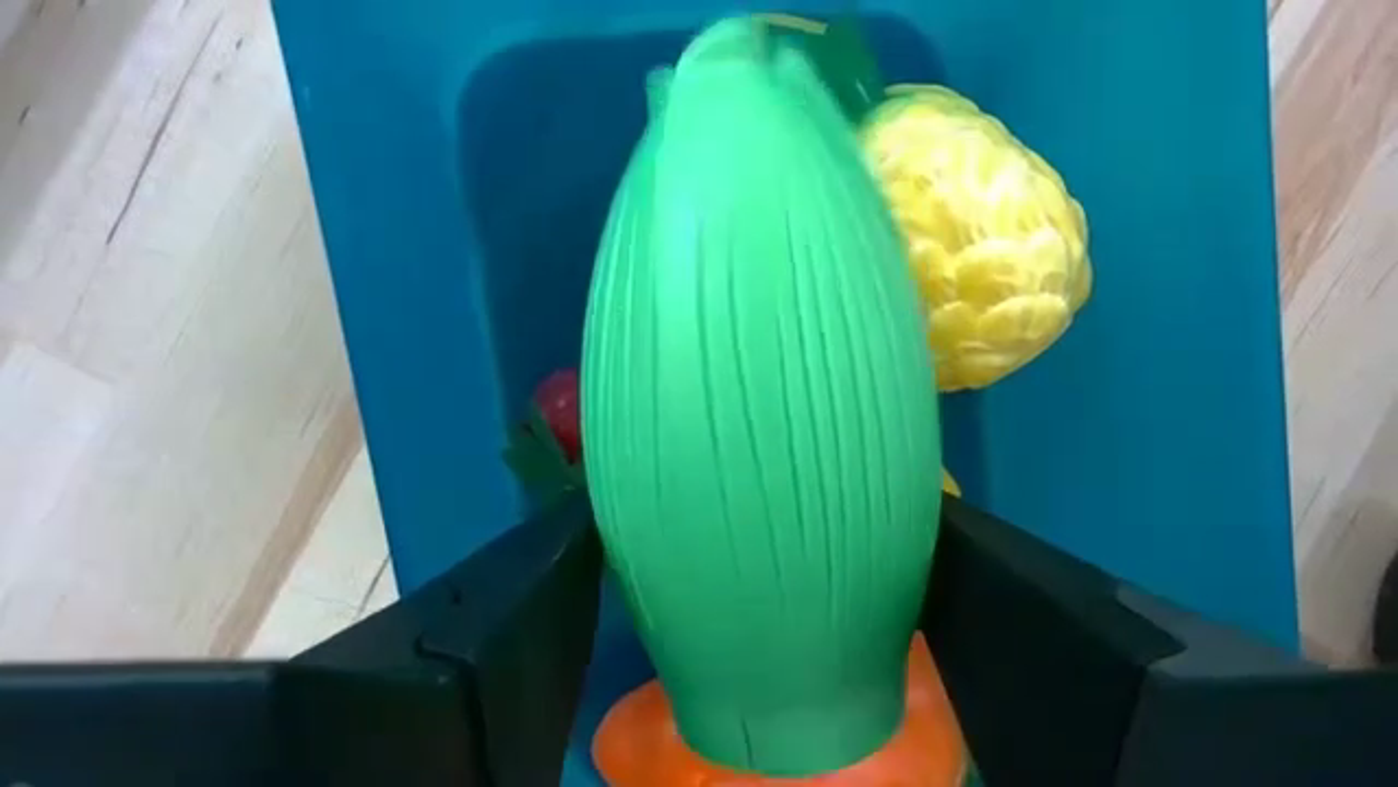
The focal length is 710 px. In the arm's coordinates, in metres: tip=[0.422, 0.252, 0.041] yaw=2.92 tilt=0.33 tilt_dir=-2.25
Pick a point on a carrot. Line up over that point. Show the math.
Carrot: at (652, 744)
Spot straight below the gripper: (768, 523)
Gap right in the image: about -0.018 m
Gap up in the image: about -0.045 m
Image right, in the arm's axes = (cos(yaw), sin(yaw)) = (cos(2.92), sin(2.92)) = (-0.976, 0.220)
Image up, in the arm's axes = (-sin(yaw), cos(yaw)) = (-0.220, -0.976)
Move = gap right * image right + gap up * image up = -0.018 * (-0.976, 0.220) + (-0.045) * (-0.220, -0.976) = (0.027, 0.040) m
New position = tip + move = (0.422, 0.252) + (0.027, 0.040) = (0.449, 0.292) m
Distance to move = sqrt(0.027^2 + 0.040^2) = 0.048 m
Lined up to begin with (within 0.02 m)? 0.048 >= 0.02, so no
